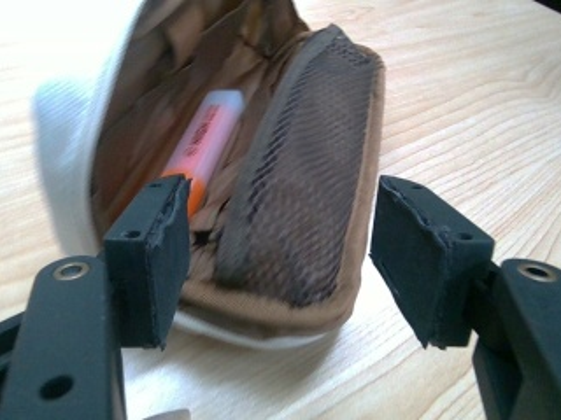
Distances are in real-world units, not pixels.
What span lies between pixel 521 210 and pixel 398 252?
0.19 m

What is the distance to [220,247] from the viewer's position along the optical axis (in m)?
0.14

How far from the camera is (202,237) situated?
0.490 feet

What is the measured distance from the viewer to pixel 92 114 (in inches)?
3.48

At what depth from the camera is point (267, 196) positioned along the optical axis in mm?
150

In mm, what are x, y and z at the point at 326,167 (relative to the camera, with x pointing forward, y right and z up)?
(175, 21, 20)

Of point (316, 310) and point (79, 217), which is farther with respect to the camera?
point (316, 310)

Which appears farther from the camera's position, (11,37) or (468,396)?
(11,37)

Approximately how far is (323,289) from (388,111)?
0.639 feet

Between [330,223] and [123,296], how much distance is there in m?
0.10

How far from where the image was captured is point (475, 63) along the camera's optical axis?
1.177 feet

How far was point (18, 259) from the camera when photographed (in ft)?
0.57

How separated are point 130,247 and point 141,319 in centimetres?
1.6

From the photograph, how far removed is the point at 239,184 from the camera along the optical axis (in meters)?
0.15

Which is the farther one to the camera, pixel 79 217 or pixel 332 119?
pixel 332 119

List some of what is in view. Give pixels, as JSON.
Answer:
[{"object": "brown mesh pocket", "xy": [307, 200]}]

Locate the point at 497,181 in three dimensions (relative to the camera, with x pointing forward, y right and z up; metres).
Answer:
(0.260, 0.143, 0.019)

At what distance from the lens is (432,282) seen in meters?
0.08
